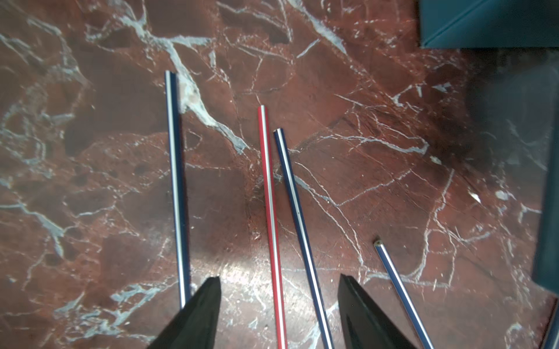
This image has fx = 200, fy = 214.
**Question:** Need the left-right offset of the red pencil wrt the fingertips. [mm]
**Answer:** left by 12 mm

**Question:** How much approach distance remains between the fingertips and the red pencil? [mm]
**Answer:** 82 mm

